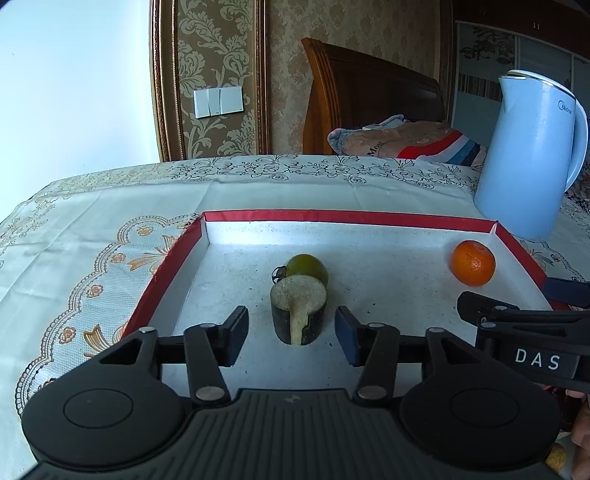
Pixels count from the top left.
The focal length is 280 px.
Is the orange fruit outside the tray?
No, the orange fruit is inside the tray.
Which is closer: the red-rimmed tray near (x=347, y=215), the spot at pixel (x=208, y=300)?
the spot at pixel (x=208, y=300)
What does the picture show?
A black gripper faces a white tray with a red rim holding a few small objects, including an orange fruit, on an embroidered tablecloth, with a light blue kettle nearby and a wooden headboard behind.
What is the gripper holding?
Nothing; its jaws are open.
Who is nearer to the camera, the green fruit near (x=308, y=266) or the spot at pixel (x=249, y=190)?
the green fruit near (x=308, y=266)
